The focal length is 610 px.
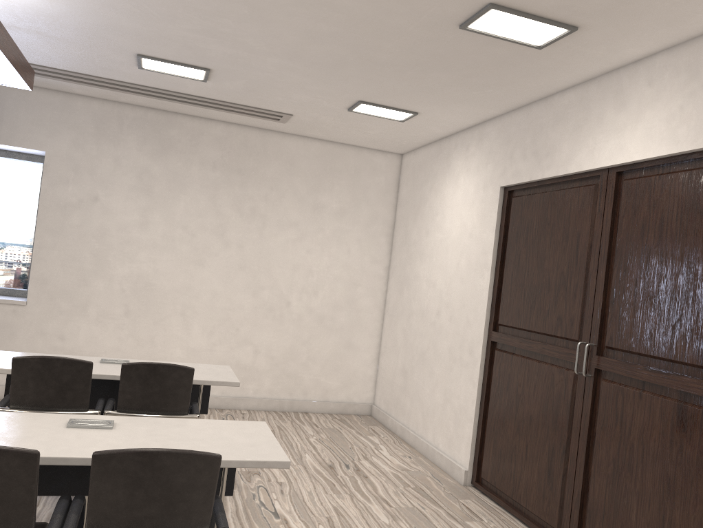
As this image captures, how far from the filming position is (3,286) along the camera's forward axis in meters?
6.05

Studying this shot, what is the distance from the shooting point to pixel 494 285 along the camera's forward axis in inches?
187

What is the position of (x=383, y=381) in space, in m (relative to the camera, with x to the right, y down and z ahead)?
(0.35, 1.27, 6.60)

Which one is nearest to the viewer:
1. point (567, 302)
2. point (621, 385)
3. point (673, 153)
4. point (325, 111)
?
point (673, 153)

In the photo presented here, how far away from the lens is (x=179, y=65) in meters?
4.51

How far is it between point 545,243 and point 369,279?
9.24 ft

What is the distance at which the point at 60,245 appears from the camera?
581 centimetres

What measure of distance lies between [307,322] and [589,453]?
3.54m

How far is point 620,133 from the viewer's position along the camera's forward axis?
356 cm

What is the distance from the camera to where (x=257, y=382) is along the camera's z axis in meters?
6.40

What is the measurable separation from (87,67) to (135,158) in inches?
47.8

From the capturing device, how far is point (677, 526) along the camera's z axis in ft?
9.65

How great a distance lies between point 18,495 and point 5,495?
0.03 m

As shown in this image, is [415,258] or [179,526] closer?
[179,526]

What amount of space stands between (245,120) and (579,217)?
3.54 meters

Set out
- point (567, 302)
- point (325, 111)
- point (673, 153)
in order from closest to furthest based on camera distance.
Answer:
point (673, 153) → point (567, 302) → point (325, 111)

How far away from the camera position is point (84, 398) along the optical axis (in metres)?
3.20

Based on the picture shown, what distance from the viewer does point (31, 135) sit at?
572 centimetres

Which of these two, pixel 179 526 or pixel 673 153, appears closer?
pixel 179 526

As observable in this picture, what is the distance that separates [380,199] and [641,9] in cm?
406

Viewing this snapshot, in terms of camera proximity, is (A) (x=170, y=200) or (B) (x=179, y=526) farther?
(A) (x=170, y=200)

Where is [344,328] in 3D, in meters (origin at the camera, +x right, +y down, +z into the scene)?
(-0.08, 0.71, 6.68)

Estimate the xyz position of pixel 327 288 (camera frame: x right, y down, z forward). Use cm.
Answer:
(-26, 26, 661)
